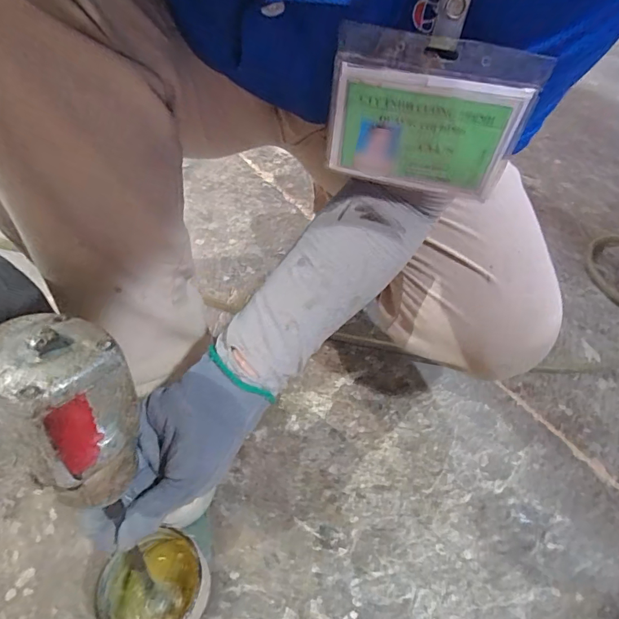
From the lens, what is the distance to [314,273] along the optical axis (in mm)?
310

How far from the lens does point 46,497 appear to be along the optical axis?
16.60 inches

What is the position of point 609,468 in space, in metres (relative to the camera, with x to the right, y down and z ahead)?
(0.331, 0.176, 0.470)

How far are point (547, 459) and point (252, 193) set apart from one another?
0.616m

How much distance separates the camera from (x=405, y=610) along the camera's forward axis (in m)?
0.377

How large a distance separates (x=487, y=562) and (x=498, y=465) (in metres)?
0.101

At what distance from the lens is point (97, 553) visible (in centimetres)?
39.2

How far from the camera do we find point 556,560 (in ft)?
1.335

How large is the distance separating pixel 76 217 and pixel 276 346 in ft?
0.480

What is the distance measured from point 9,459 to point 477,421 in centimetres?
51.1

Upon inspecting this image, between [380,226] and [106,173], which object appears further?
[380,226]

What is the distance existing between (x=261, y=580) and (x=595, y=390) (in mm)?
456

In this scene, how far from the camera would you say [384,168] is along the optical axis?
253 millimetres

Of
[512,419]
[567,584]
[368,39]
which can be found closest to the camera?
[368,39]

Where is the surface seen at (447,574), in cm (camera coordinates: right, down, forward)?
(12.9, 24.8, 39.8)

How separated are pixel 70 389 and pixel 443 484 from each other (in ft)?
1.280

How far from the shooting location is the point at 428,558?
0.404 meters

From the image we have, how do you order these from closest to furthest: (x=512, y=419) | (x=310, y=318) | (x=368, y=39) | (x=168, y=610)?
(x=368, y=39) < (x=310, y=318) < (x=168, y=610) < (x=512, y=419)

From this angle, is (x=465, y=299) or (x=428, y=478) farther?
(x=428, y=478)

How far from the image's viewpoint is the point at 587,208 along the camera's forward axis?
2.708ft

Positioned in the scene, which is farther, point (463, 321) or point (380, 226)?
point (463, 321)

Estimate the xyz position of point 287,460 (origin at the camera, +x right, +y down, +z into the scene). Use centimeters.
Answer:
(-2.4, 16.2, 45.7)

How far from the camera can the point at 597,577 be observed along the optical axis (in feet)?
1.314
